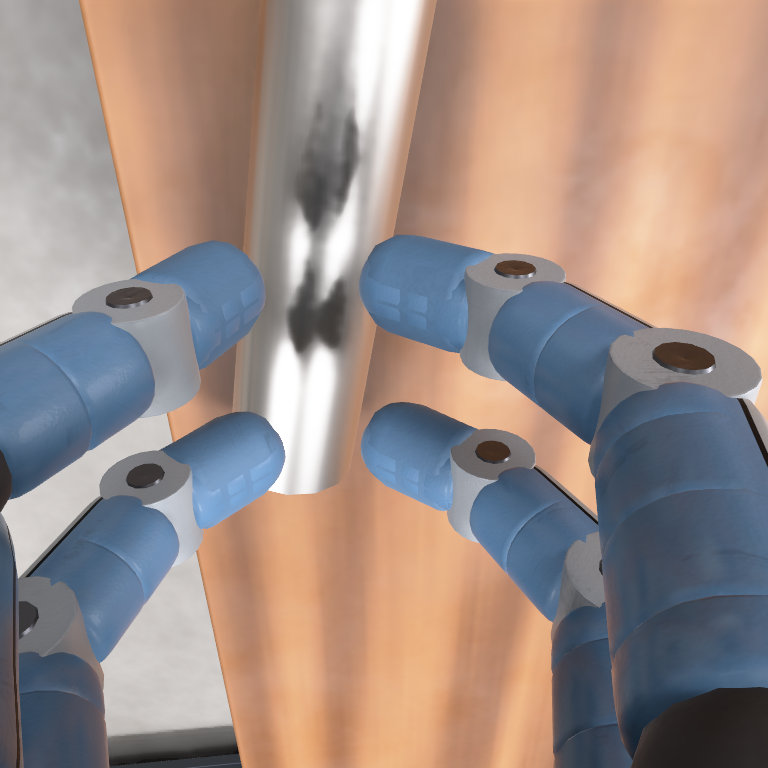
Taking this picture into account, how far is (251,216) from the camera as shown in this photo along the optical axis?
0.155 meters

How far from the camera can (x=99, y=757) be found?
3.34 inches

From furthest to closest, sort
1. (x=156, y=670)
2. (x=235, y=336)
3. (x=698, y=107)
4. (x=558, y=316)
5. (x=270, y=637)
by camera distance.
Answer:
(x=156, y=670) > (x=270, y=637) > (x=698, y=107) > (x=235, y=336) > (x=558, y=316)

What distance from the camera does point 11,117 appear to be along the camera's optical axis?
34.16 inches

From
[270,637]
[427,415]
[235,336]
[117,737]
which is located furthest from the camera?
[117,737]

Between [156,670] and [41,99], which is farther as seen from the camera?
[156,670]

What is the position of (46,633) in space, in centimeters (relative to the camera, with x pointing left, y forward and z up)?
(4.7, 9.3, -3.4)

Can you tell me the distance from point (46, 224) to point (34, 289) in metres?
0.105

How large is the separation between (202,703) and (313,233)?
163.6cm

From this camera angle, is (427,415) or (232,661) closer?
(427,415)

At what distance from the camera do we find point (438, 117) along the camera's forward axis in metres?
0.171

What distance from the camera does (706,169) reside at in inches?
7.29

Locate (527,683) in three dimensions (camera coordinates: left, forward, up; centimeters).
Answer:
(-6.4, 30.2, -13.4)

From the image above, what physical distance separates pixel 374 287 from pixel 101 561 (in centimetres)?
6.3

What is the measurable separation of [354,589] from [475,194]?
15.5 centimetres

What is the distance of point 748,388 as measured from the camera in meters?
0.077

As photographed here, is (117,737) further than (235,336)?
Yes

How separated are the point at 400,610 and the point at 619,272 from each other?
0.507 ft

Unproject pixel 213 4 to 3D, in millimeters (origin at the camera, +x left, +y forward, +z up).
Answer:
(39, 154, 86)

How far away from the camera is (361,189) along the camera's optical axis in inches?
5.69

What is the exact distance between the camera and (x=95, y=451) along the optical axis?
115.0 centimetres

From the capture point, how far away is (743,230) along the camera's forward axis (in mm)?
196

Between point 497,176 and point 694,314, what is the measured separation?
0.260 ft
